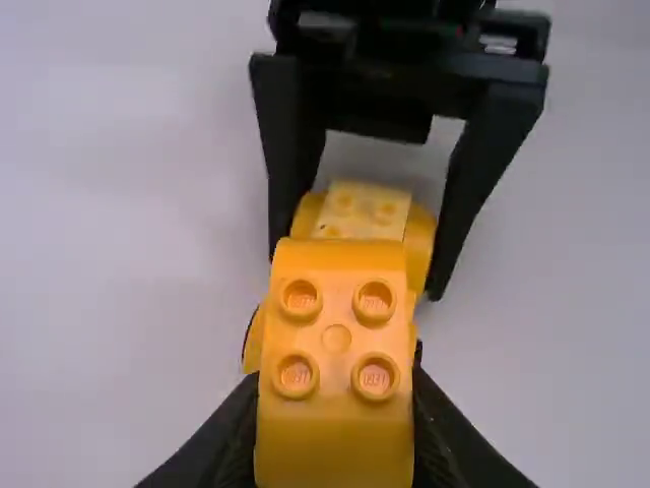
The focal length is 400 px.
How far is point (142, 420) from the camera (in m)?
0.148
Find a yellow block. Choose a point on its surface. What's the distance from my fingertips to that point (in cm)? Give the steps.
Where the fingertips would meet: pixel (335, 391), depth ≈ 9.5 cm
Yellow block: pixel (335, 417), depth ≈ 7.9 cm
Ahead = object depth - fingertip depth = 7.9 - 9.5 = -1.6 cm
Right of the fingertips ≈ 0.0 cm
Down from the fingertips ≈ -0.1 cm
Total distance = sqrt(ahead^2 + right^2 + down^2) = sqrt((-1.6)^2 + 0.0^2 + (-0.1)^2) = 1.6 cm
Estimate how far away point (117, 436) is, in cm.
14.4
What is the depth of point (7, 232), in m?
0.198
